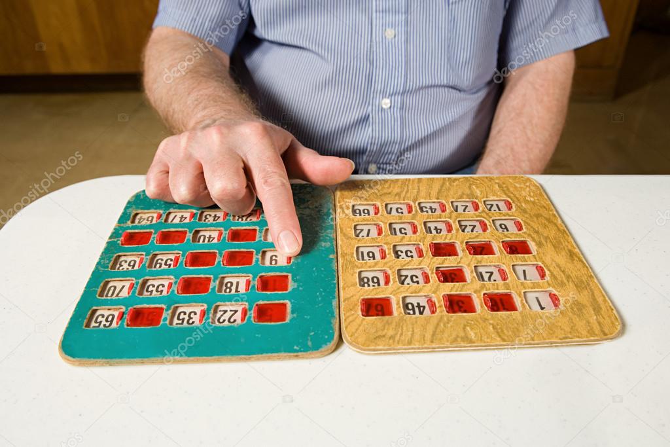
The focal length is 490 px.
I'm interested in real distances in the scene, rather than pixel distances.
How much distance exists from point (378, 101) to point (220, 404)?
1.75 ft

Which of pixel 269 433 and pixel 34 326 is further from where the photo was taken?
pixel 34 326

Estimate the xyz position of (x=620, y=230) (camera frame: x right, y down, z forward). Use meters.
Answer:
(0.31, 0.01, 0.53)

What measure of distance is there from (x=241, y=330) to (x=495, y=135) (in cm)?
62

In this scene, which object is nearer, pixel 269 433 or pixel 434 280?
pixel 269 433

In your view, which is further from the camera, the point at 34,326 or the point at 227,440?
the point at 34,326

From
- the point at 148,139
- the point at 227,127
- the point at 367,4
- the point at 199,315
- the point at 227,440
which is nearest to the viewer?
the point at 227,440

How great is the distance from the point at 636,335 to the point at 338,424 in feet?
0.87

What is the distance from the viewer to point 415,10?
73cm

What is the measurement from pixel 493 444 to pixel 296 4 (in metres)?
0.65

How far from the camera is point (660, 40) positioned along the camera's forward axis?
8.90 feet

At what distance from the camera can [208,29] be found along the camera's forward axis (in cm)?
79

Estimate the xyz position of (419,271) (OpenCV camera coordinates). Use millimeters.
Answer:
(78, 44, 452)

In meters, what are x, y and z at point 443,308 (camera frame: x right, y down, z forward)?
(0.09, 0.07, 0.42)

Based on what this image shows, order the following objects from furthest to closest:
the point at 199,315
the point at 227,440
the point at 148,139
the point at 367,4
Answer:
1. the point at 148,139
2. the point at 367,4
3. the point at 199,315
4. the point at 227,440

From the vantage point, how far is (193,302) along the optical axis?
425 millimetres

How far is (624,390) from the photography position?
1.24ft

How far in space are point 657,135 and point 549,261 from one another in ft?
6.38

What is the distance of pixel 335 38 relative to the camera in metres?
0.74

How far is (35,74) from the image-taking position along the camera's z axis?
222 cm

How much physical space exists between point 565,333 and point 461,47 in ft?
1.67

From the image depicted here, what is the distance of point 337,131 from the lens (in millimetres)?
786

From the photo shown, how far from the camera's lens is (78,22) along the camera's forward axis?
2.04 metres
